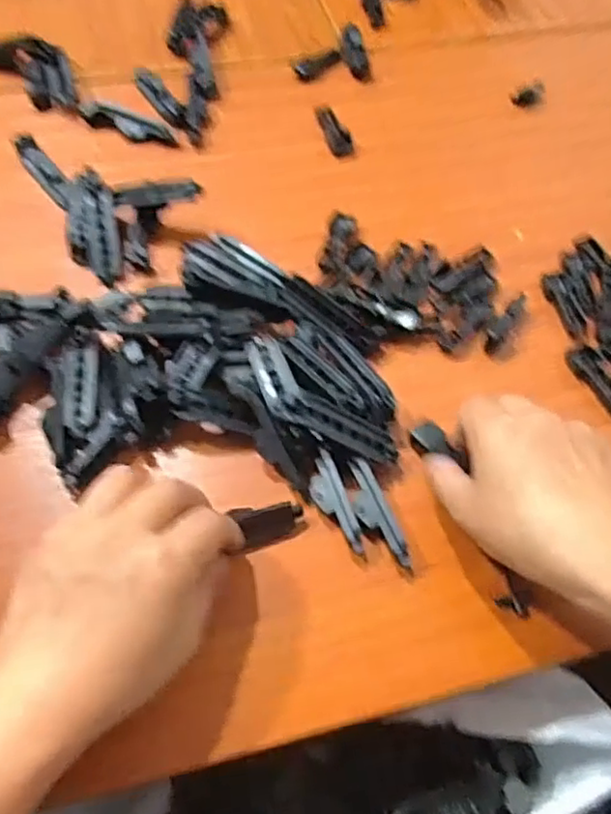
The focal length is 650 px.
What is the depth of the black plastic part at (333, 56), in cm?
54.8
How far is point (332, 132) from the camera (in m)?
0.50
